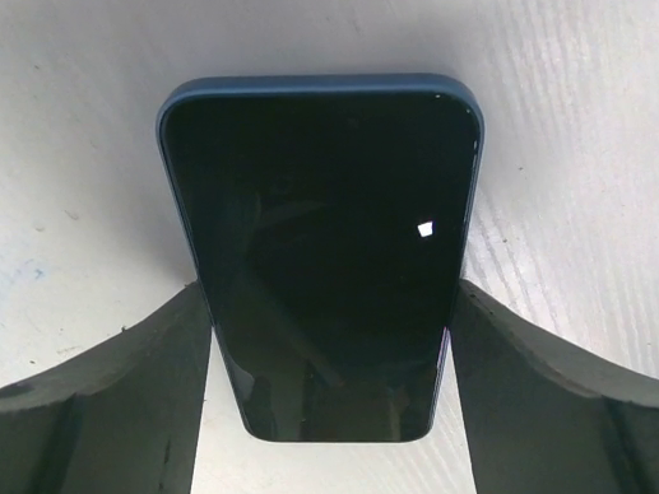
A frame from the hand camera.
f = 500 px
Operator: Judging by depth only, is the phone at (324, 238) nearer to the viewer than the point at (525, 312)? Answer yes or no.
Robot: Yes.
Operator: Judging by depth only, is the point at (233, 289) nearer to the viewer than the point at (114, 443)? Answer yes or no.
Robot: No.
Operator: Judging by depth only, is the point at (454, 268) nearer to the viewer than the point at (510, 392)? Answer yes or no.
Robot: No.
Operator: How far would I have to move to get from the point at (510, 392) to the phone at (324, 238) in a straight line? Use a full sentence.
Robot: Taking depth into account, the point at (510, 392) and the phone at (324, 238) are 0.06 m apart.
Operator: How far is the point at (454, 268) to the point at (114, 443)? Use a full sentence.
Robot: The direct distance between the point at (454, 268) and the point at (114, 443) works out to 0.09 m.
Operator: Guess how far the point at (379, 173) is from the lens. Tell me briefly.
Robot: The point at (379, 173) is at a depth of 0.11 m.
